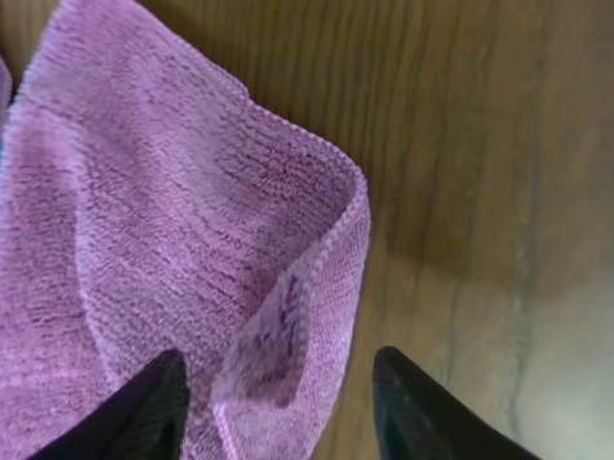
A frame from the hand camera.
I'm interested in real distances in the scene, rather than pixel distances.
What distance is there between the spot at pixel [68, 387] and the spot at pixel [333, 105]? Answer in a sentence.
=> The segment joining the spot at pixel [68, 387] and the spot at pixel [333, 105] has a length of 15.7 centimeters.
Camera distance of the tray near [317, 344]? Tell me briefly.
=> This photo doesn't show any tray.
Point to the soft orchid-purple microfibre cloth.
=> [151, 219]
